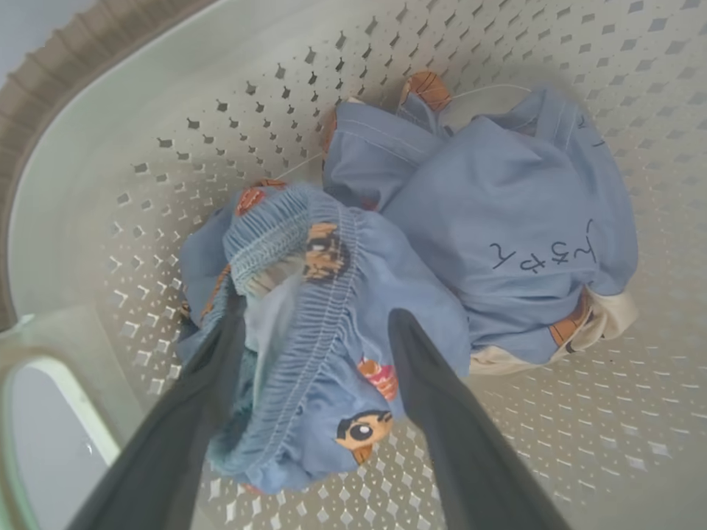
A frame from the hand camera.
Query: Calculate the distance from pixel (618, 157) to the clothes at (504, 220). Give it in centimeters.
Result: Approx. 9.0 cm
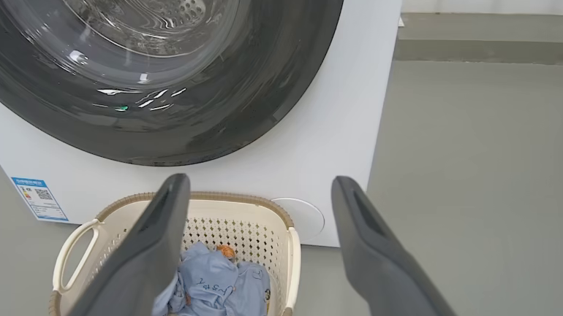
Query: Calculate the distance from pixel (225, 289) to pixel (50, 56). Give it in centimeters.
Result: Approx. 36.0 cm
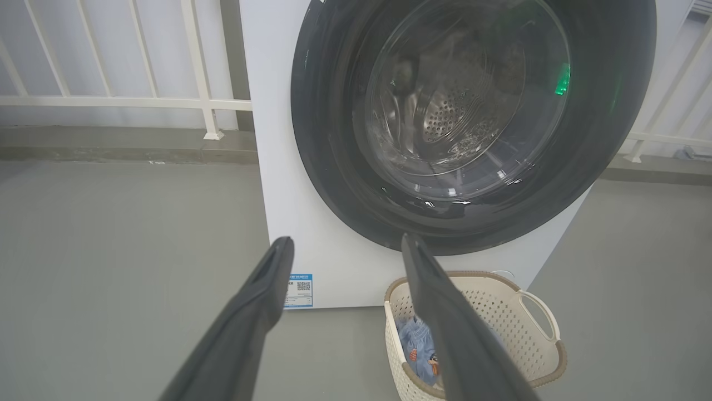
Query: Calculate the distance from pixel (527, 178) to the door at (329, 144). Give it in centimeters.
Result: Approx. 31.8 cm
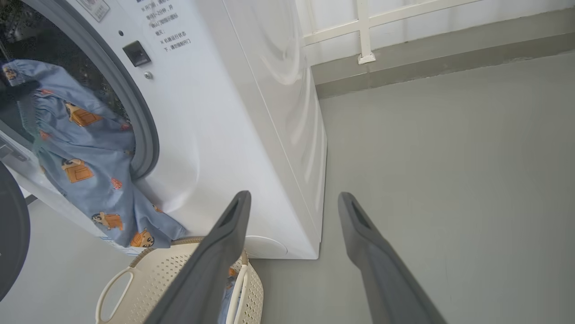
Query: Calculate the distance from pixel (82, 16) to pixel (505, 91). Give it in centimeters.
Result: Approx. 97.5 cm
